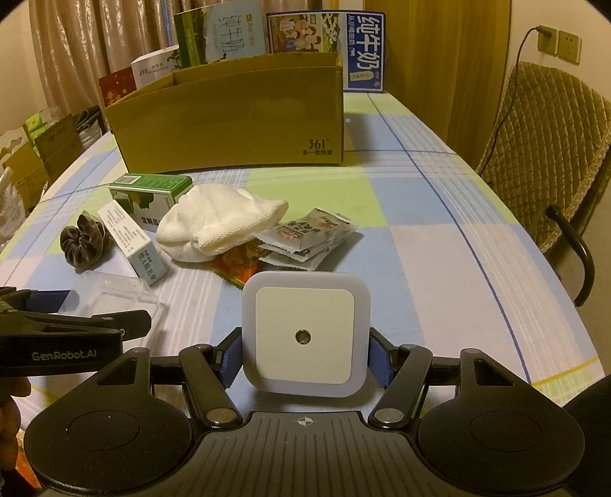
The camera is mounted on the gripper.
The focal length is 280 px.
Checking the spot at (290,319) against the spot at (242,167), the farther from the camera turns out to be the spot at (242,167).
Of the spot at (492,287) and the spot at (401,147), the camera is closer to the spot at (492,287).
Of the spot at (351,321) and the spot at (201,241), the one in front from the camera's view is the spot at (351,321).
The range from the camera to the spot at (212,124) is 322 mm.
